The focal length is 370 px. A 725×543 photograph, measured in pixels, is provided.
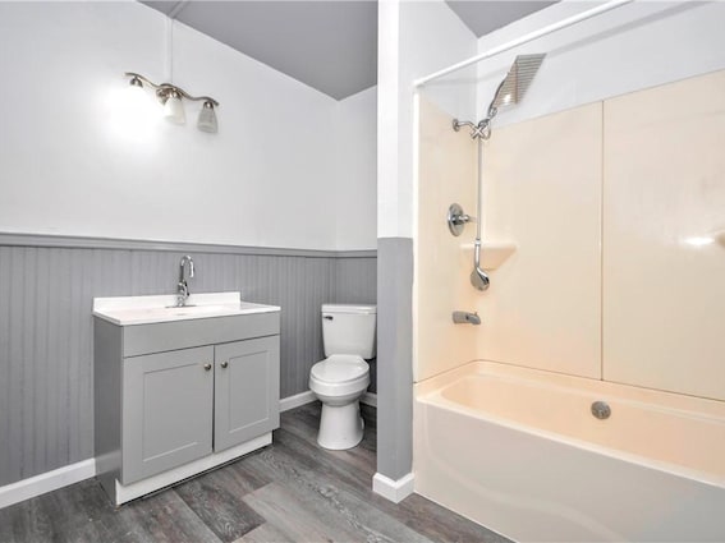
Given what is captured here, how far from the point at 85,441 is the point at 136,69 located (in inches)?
74.3

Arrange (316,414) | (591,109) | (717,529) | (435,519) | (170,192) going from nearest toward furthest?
(717,529) < (435,519) < (591,109) < (170,192) < (316,414)

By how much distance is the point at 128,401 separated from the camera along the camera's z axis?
158cm

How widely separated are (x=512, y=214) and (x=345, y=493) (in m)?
1.63

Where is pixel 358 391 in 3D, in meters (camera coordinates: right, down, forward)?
(-0.02, 0.68, 2.12)

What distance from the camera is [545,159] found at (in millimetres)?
1914

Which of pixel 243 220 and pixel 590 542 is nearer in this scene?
pixel 590 542

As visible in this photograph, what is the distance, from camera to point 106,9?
75.6 inches

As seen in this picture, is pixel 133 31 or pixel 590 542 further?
pixel 133 31

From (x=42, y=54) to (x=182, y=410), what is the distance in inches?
68.1

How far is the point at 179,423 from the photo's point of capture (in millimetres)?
1731

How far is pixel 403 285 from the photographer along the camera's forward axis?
5.52 ft

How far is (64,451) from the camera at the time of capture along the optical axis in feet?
5.84

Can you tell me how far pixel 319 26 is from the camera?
2188 mm

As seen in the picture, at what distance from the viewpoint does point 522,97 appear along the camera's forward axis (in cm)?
200

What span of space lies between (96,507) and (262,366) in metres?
0.86

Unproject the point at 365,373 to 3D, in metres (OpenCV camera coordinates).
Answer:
(0.02, 0.60, 2.17)

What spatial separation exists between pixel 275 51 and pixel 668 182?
2.32 metres

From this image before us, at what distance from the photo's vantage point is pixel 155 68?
209 cm

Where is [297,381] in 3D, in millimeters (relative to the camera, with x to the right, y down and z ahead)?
(-473, 806, 2760)

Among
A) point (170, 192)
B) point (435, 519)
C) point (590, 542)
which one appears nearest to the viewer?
point (590, 542)

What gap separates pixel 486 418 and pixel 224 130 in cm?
221

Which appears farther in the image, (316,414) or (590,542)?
(316,414)
